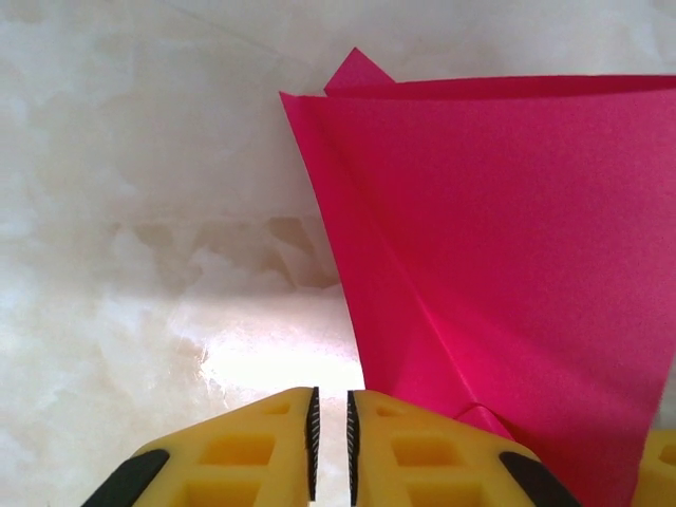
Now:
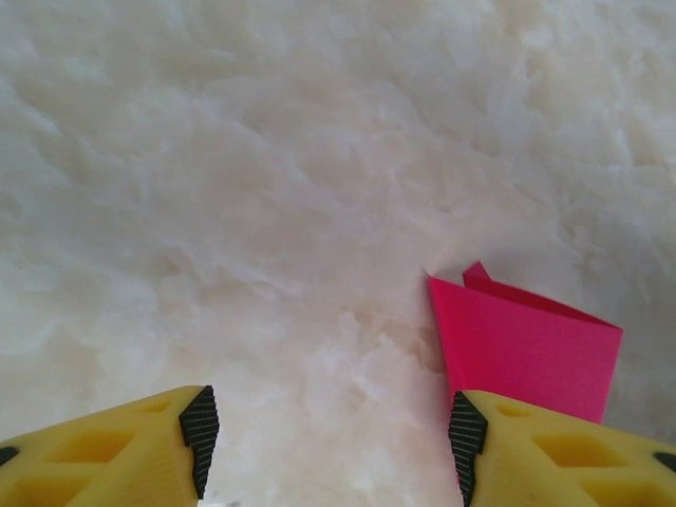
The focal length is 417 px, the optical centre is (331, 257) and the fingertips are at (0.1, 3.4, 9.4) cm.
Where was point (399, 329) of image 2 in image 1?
[230, 233]
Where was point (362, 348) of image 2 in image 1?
[172, 283]
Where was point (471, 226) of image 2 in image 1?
out of view
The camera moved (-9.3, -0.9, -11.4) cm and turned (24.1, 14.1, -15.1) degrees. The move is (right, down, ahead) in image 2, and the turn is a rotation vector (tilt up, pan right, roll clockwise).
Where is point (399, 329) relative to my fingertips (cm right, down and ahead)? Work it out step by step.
Same point in image 1: (230, 233)
Lens distortion: small
With the camera's turn undone = (230, 233) rotated by (-24.1, -14.1, 15.1) degrees = (89, 375)
Shift in x = 89 - 399 = -310 px
Pixels from centre = 89 - 331 = -242 px
Depth = (focal length * move right - pixels from centre * move ahead) / shift = (417 * (-9.3) - (-242) * (-11.4)) / (-310) = (-3878.1 - 2758.8) / (-310) = -6636.9 / (-310) = 21.4 cm
Right of the camera = (x - centre x) * depth / focal length = (399 - 331) * 21.4 / 417 = 3.5 cm
Down from the camera = (y - centre y) * depth / focal length = (329 - 257) * 21.4 / 417 = 3.7 cm
From the fingertips = (right, down, depth) - fingertips = (3.5, 3.7, 21.4) - (0.1, 3.4, 9.4) = (3.4, 0.3, 12.0) cm
Between the fingers? no
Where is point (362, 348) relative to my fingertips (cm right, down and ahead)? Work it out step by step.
Same point in image 1: (172, 283)
Lens distortion: small
With the camera's turn undone = (172, 283) rotated by (-24.1, -14.1, 15.1) degrees = (-16, 420)
Shift in x = -16 - 362 = -378 px
Pixels from centre = -16 - 331 = -347 px
Depth = (focal length * move right - pixels from centre * move ahead) / shift = (417 * (-9.3) - (-347) * (-11.4)) / (-378) = (-3878.1 - 3955.8) / (-378) = -7833.9 / (-378) = 20.7 cm
Right of the camera = (x - centre x) * depth / focal length = (362 - 331) * 20.7 / 417 = 1.5 cm
Down from the camera = (y - centre y) * depth / focal length = (348 - 257) * 20.7 / 417 = 4.5 cm
From the fingertips = (right, down, depth) - fingertips = (1.5, 4.5, 20.7) - (0.1, 3.4, 9.4) = (1.4, 1.1, 11.3) cm
Between the fingers? no
